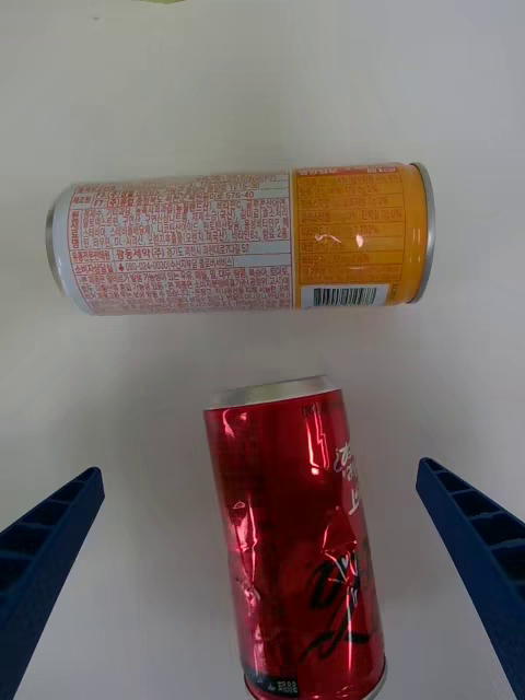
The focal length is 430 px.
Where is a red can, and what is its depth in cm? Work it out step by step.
Pixel: (303, 584)
Opposite edges: (229, 554), (366, 534)
Apparent size = √((366 − 229)² + (554 − 534)²) = 138 px
Real size ≈ 4.7 cm
Distance from the camera = focal length × real size ÷ apparent size = 430 × 4.7 ÷ 138 = 14.6 cm
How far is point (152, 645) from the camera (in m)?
0.186
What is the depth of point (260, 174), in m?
0.150
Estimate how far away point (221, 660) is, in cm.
18.4
